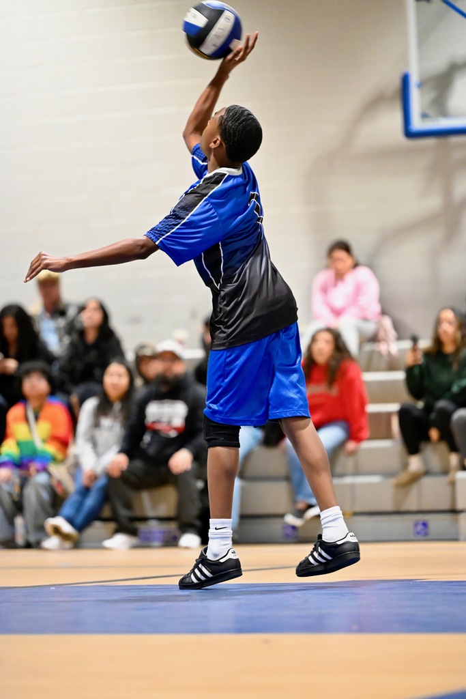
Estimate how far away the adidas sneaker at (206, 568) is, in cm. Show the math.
Edge pixels: (178, 583), (240, 564)
True span across the view: about 23.5 cm
Span in pixels = sqrt((240 - 178)^2 + (583 - 564)^2) = 65 px
Focal length: about 2900 px
Distance from the camera = focal length * true span / span in pixels = 2900 * 23.5 / 65 = 1048.5 cm
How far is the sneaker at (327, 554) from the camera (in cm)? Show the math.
Edge pixels: (296, 567), (360, 559)
True span across the view: about 23.1 cm
Span in pixels = sqrt((360 - 296)^2 + (567 - 559)^2) = 64 px
Distance from the camera = focal length * true span / span in pixels = 2900 * 23.1 / 64 = 1046.7 cm
